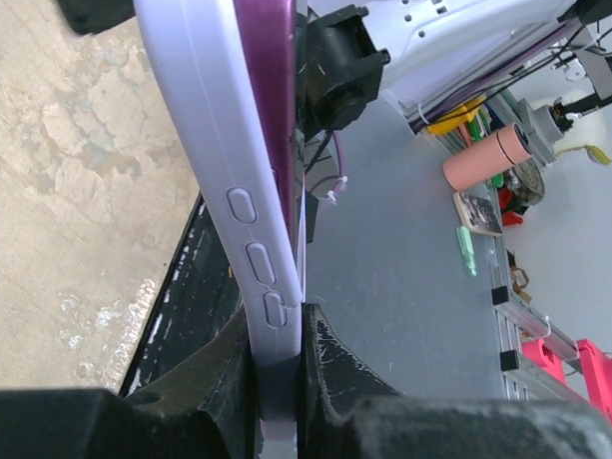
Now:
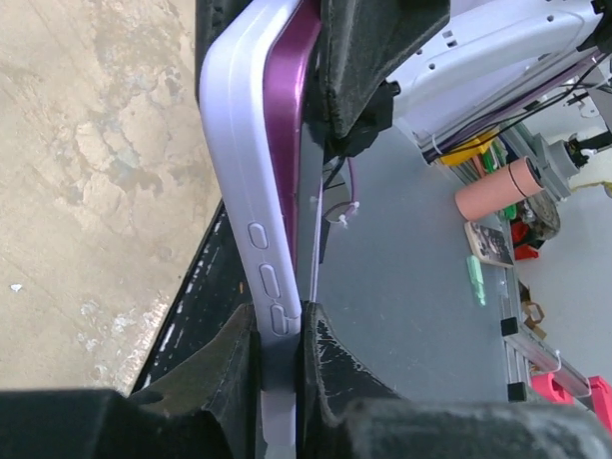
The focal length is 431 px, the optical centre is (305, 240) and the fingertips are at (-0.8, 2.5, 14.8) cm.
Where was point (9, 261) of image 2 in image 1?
out of view
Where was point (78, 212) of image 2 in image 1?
[50, 201]
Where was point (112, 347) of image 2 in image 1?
[97, 343]
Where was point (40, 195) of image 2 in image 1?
[7, 185]
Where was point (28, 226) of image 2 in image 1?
out of view
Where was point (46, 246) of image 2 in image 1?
[18, 240]
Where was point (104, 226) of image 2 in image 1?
[80, 215]
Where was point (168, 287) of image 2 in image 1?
[153, 276]
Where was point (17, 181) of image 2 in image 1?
out of view
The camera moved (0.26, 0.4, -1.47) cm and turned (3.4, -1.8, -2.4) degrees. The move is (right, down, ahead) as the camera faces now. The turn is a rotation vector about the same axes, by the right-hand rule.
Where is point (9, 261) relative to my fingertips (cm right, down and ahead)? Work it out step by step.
Same point in image 1: out of view, so can't triangulate
Depth by eye ≈ 27.3 cm
Right of the camera ≈ -19.0 cm
Down from the camera ≈ 1.4 cm
From the fingertips = (right, down, depth) - fingertips = (-19.0, 1.4, 27.3) - (-0.8, 2.5, 14.8) = (-18.2, -1.1, 12.5) cm
Would the fingertips close on that exact spot? no
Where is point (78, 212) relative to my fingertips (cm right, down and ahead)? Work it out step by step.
Same point in image 1: (50, 201)
Lens distortion: small
With the camera's turn undone = (50, 201) rotated by (-3.4, 1.8, 2.4) degrees = (70, 217)
Shift in x = 70 - 78 = -8 px, too small to triangulate
Depth by eye ≈ 31.6 cm
Right of the camera ≈ -16.8 cm
Down from the camera ≈ -2.0 cm
From the fingertips = (right, down, depth) - fingertips = (-16.8, -2.0, 31.6) - (-0.8, 2.5, 14.8) = (-16.0, -4.5, 16.8) cm
Would the fingertips close on that exact spot? no
